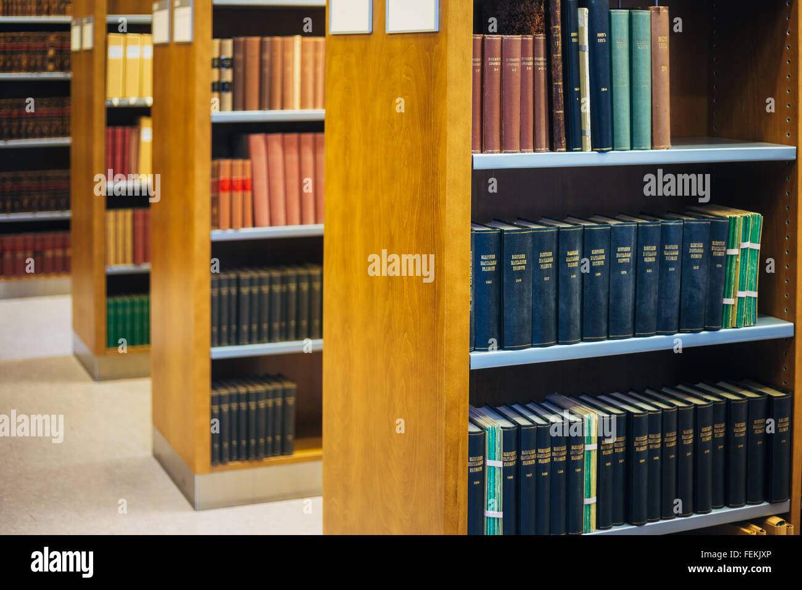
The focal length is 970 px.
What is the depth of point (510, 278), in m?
2.12
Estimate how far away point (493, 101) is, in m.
2.02
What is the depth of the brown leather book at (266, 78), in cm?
359.6
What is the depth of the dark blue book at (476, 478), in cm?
212.7
